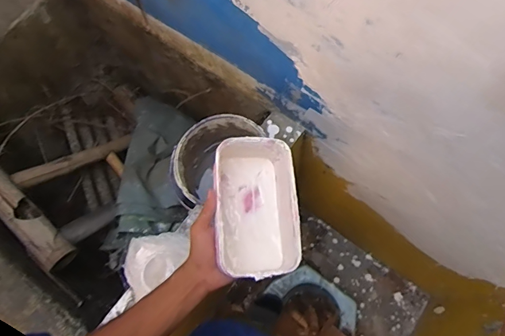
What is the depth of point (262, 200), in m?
0.537
